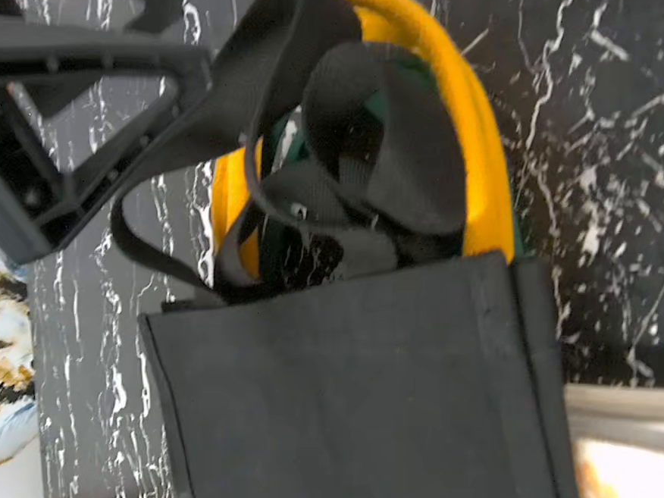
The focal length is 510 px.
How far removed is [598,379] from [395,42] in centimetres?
14.8

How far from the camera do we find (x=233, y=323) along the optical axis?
25.6 centimetres

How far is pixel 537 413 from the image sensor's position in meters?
0.16

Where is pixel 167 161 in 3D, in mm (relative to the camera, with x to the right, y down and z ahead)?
(-62, -29, 208)

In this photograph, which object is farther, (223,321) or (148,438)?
(148,438)

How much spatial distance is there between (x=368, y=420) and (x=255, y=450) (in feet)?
0.30

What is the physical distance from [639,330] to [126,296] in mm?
410

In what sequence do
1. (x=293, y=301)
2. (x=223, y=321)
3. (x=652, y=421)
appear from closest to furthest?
(x=652, y=421)
(x=293, y=301)
(x=223, y=321)

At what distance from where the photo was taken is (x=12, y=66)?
6.33 inches

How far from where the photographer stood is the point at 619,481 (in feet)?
0.49

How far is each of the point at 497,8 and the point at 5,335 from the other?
71.2 cm

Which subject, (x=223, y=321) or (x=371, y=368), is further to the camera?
(x=223, y=321)

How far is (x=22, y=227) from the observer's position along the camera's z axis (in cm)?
17.1

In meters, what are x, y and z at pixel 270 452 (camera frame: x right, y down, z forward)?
(-0.032, 0.102, 0.262)

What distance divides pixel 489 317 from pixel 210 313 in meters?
0.15

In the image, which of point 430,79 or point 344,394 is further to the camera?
point 344,394

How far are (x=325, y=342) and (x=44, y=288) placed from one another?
500mm

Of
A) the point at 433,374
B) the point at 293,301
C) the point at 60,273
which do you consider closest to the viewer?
the point at 433,374

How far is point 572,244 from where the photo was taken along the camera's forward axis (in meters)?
0.20

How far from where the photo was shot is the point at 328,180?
19.2cm

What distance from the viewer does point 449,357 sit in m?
0.18

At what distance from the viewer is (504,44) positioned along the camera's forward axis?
222 millimetres

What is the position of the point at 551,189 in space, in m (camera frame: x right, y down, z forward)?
(0.089, -0.021, 0.204)
